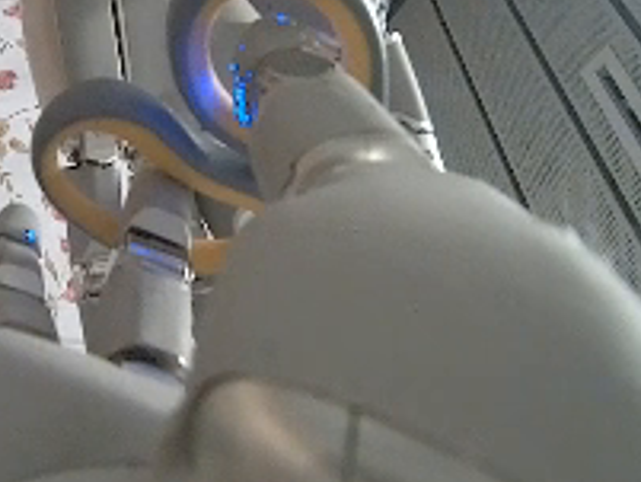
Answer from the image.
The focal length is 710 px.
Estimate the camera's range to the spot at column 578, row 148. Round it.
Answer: 178 cm
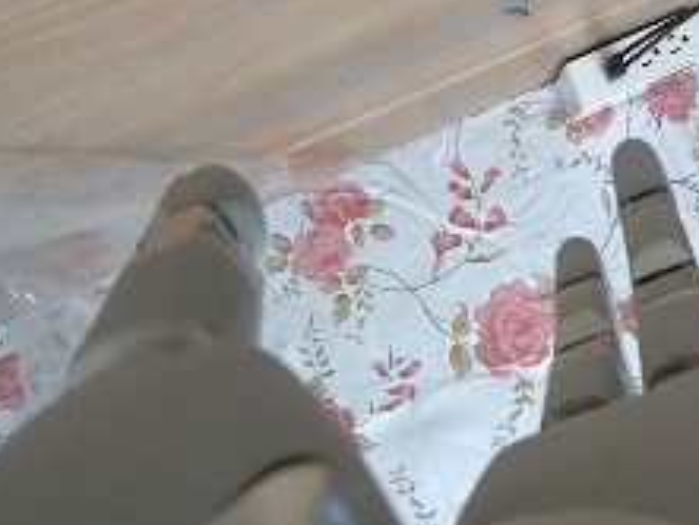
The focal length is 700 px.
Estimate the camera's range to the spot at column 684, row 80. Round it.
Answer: 64 cm
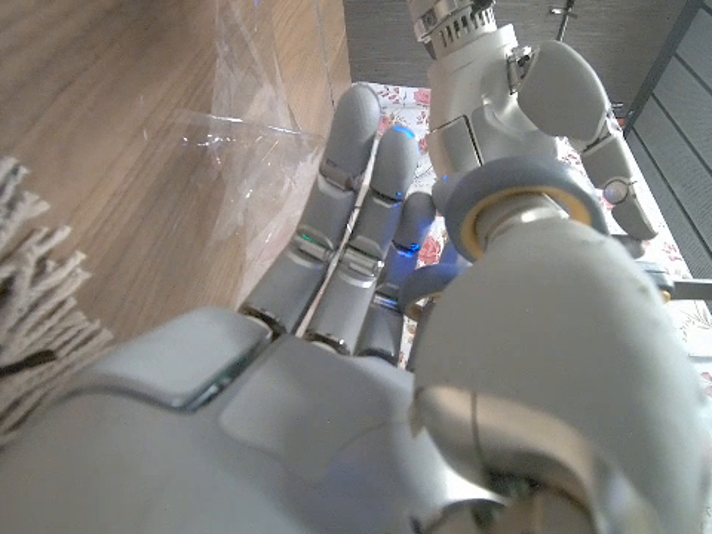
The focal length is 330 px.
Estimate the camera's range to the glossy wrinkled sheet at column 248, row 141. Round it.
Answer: 31 cm
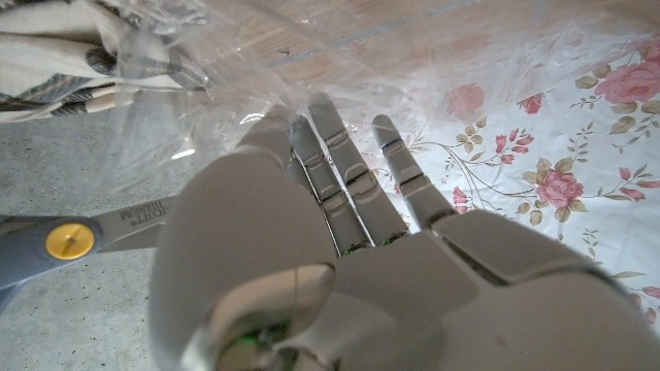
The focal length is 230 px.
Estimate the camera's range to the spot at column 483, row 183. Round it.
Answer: 47 cm
